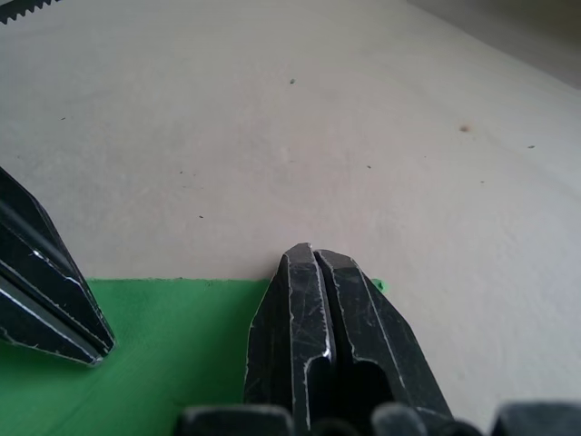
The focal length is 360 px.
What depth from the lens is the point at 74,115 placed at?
0.15 m

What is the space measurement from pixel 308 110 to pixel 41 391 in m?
0.13

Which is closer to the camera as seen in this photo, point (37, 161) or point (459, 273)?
point (459, 273)

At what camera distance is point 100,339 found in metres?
0.09

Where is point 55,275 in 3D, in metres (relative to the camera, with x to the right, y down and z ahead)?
(-0.059, 0.015, 0.087)

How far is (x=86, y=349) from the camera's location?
0.291ft

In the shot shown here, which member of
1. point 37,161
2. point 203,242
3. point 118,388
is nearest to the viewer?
point 118,388

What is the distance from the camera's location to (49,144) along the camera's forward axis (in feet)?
0.46

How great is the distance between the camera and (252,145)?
0.14 m

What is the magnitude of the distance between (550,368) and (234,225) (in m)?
0.09

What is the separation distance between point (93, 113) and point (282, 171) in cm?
8.7

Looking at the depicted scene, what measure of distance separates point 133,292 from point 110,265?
14mm

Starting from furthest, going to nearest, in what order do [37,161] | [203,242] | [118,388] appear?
[37,161]
[203,242]
[118,388]

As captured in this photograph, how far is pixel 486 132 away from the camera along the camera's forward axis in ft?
0.46

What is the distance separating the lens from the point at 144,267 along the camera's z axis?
0.349ft

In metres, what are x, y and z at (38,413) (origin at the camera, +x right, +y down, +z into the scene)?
(-0.063, 0.049, 0.087)

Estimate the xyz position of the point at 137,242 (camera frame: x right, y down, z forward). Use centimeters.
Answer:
(-4.9, 0.8, 11.3)

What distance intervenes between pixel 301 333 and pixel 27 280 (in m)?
0.07

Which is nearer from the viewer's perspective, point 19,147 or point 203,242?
point 203,242

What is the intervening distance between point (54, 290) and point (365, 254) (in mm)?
85

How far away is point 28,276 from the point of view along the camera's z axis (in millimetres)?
84

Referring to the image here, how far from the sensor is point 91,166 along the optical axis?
133 millimetres

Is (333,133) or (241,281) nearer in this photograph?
(241,281)
